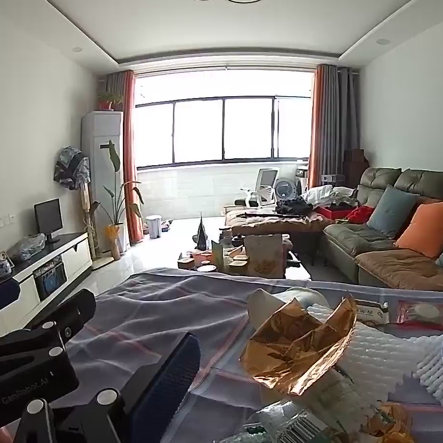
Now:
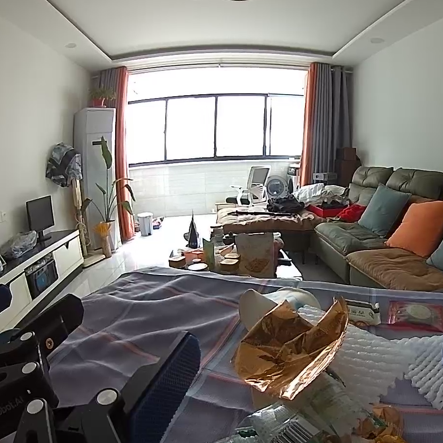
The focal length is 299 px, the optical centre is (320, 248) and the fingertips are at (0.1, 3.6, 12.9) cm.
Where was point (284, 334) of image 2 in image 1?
[293, 332]
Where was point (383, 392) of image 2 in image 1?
[391, 389]
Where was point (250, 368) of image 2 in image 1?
[259, 366]
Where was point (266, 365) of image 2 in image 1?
[275, 363]
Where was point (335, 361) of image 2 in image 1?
[344, 358]
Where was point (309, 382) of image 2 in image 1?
[317, 378]
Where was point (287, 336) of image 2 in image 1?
[296, 334]
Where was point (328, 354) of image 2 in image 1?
[337, 351]
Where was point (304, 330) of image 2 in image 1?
[313, 327]
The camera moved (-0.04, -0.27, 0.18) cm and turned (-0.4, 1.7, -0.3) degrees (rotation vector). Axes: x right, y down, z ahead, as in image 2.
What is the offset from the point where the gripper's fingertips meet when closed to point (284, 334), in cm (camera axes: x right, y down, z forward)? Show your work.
Match in image 1: (293, 332)
Lens distortion: small
With the camera's turn undone = (293, 332) rotated by (0.4, -1.7, 0.3) degrees = (284, 330)
Shift in y = 330 − 334 = -4 px, too small to triangulate
Depth by eye ≈ 19.5 cm
Right of the camera ≈ -2.4 cm
Down from the camera ≈ 5.8 cm
From the fingertips = (right, down, depth) − fingertips = (-2.4, 5.8, 19.5) − (0.1, 3.6, 12.9) = (-2.5, 2.2, 6.6) cm
If I closed now, would that point be between the fingertips? no
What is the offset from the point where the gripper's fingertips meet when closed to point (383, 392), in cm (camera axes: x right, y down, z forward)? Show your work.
Match in image 1: (391, 389)
Lens distortion: too large to triangulate
Depth by eye ≈ 16.3 cm
Right of the camera ≈ 3.8 cm
Down from the camera ≈ 8.7 cm
From the fingertips = (right, down, depth) − fingertips = (3.8, 8.7, 16.3) − (0.1, 3.6, 12.9) = (3.7, 5.1, 3.4) cm
If I closed now, would that point be between the fingertips? no
